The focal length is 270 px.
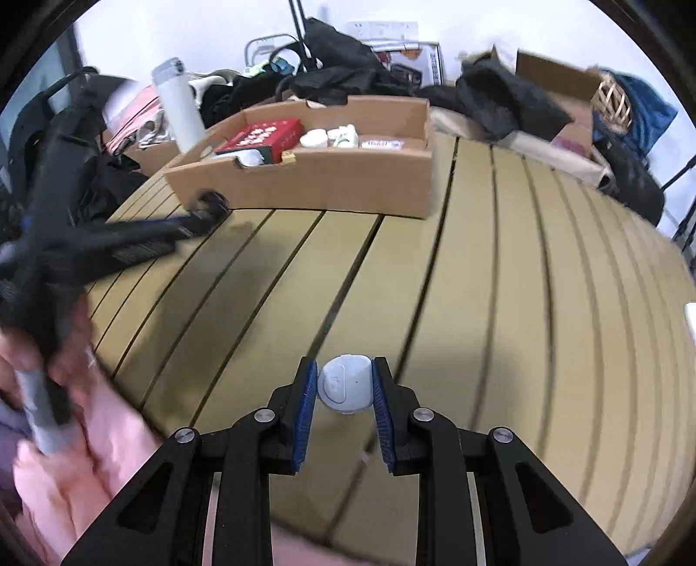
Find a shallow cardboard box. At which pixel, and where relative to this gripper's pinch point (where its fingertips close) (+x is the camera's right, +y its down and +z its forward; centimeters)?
[330,191], offset (-1.3, -13.5, 11.1)

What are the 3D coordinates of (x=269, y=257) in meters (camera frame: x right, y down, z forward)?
(-0.068, -0.035, 0.239)

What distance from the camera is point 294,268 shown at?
0.227m

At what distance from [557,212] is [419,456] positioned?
1.124 ft

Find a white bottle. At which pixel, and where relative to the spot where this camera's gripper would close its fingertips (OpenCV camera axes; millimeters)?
(178, 104), offset (-295, -379, 189)

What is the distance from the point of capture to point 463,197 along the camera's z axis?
267 mm

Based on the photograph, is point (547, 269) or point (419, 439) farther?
point (547, 269)

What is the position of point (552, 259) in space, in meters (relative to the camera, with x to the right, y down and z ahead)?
(0.211, -0.036, 0.207)

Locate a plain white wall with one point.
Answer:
[173, 31]

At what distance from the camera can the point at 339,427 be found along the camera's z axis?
152 mm

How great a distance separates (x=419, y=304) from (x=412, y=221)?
0.298 ft

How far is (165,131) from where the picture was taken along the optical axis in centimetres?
58.9

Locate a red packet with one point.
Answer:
[265, 135]

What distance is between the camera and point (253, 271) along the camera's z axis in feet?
0.761

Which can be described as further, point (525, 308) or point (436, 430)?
point (525, 308)

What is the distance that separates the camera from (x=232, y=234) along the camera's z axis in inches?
10.45

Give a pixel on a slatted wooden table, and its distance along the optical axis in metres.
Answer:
[478, 270], 0.208 metres

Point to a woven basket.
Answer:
(614, 102)

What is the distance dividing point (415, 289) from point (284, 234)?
136mm

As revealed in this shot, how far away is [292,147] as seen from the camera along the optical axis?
357 mm

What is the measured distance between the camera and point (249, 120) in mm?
373

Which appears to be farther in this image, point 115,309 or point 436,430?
point 115,309

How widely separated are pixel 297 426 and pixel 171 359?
17.4 cm
